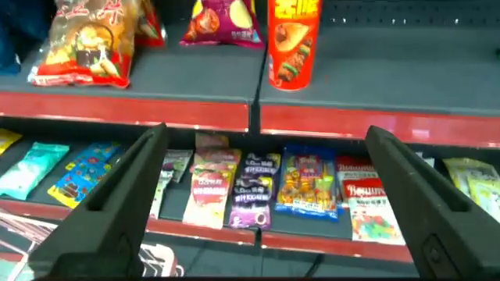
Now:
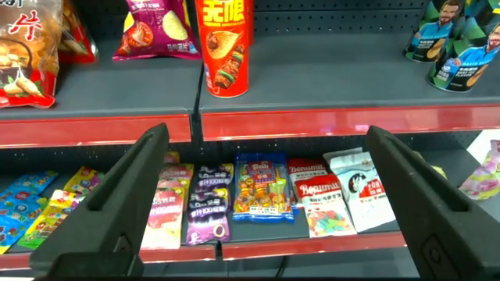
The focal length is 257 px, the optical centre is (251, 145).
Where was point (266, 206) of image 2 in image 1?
[309, 201]
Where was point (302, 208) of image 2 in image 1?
[348, 209]
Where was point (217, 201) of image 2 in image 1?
[261, 189]
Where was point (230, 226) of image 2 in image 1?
[272, 216]
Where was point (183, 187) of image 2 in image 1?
[229, 171]
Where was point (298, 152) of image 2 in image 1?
[349, 150]
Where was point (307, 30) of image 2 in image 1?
[378, 22]
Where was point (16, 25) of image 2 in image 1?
[103, 10]
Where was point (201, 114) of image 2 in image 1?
[261, 105]
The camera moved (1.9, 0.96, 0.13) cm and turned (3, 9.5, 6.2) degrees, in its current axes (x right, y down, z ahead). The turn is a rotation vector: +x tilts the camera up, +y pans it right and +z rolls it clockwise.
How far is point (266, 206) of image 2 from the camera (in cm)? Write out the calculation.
Match in image 1: (309, 201)
Lens distortion: small
With the camera's turn undone = (309, 201) rotated by (-3, -9.5, -6.2) degrees = (272, 209)
Shift in x = 272 − 266 = 6 px, too small to triangulate
Depth by eye ≈ 67.2 cm
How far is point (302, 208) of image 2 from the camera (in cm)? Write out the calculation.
Match in image 1: (348, 209)
Lens distortion: small
With the camera's turn undone = (348, 209) rotated by (-3, -9.5, -6.2) degrees = (309, 212)
Shift in x = 309 − 302 = 7 px, too small to triangulate
Depth by eye ≈ 69.5 cm
